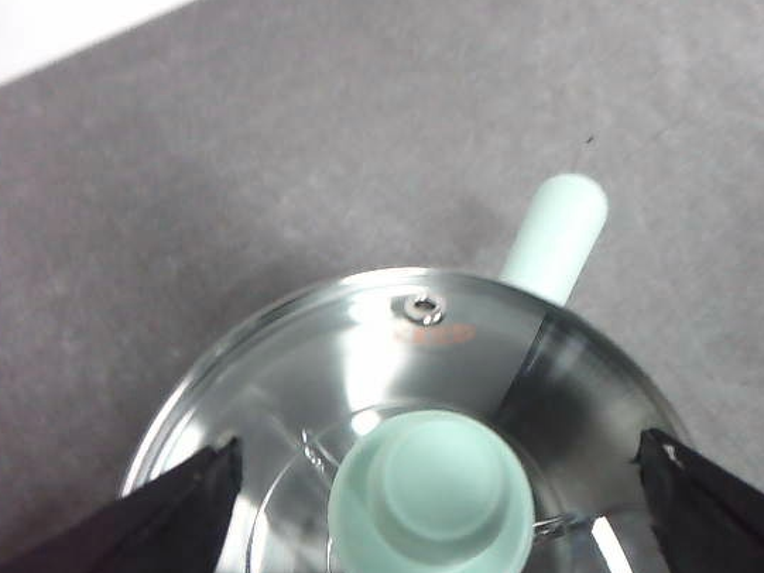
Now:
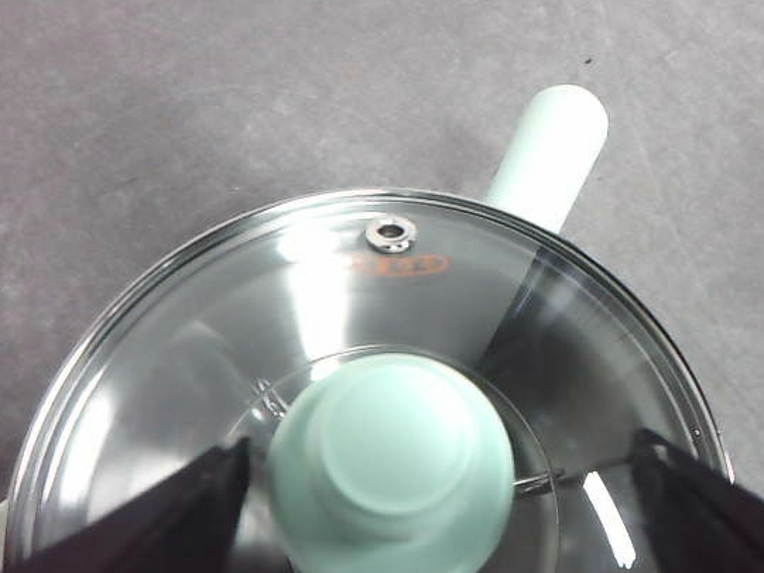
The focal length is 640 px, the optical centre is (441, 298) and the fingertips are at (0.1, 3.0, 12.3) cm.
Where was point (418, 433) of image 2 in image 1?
[461, 476]
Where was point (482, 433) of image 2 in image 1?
[510, 476]
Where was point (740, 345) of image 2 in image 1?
[736, 400]
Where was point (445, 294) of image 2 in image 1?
[470, 357]
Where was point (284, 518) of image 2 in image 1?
[350, 546]
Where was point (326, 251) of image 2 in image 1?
[370, 322]
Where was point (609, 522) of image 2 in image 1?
[613, 559]
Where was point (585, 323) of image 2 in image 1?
[590, 382]
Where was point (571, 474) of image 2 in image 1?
[580, 519]
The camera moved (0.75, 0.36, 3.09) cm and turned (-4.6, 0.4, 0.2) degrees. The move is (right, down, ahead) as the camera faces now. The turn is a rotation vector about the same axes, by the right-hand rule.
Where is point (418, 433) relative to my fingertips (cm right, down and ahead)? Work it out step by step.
Match in image 1: (461, 476)
Lens distortion: small
Without the rotation = (461, 476) rotated by (4.6, -0.4, -0.2) degrees = (457, 422)
Parallax in x = 457 - 418 = 39 px
Pixels from centre = 457 - 441 = 16 px
Depth = (focal length * move right - pixels from centre * move ahead) / parallax = (640 * 0.75 - 16 * 3.09) / 39 = (480 - 49.44) / 39 = 430.56 / 39 = 11.0 cm
Right of the camera = (x - centre x) * depth / focal length = (418 - 441) * 11.0 / 640 = -0.4 cm
Down from the camera = (y - centre y) * depth / focal length = (433 - 298) * 11.0 / 640 = 2.3 cm
From the fingertips = (right, down, depth) - fingertips = (-0.4, 2.3, 11.0) - (0.1, 3.0, 12.3) = (-0.5, -0.7, -1.3) cm
Between the fingers? maybe
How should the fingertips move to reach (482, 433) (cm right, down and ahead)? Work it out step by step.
Match in image 1: (510, 476)
Lens distortion: small
Without the rotation = (510, 476) rotated by (4.6, -0.4, -0.2) degrees = (505, 421)
Parallax in x = 505 - 482 = 23 px
Pixels from centre = 505 - 441 = 64 px
Depth = (focal length * move right - pixels from centre * move ahead) / parallax = (640 * 0.75 - 64 * 3.09) / 23 = (480 - 197.76) / 23 = 282.24 / 23 = 12.3 cm
Right of the camera = (x - centre x) * depth / focal length = (482 - 441) * 12.3 / 640 = 0.8 cm
Down from the camera = (y - centre y) * depth / focal length = (433 - 298) * 12.3 / 640 = 2.6 cm
From the fingertips = (right, down, depth) - fingertips = (0.8, 2.6, 12.3) - (0.1, 3.0, 12.3) = (0.7, -0.4, 0.0) cm
Between the fingers? yes
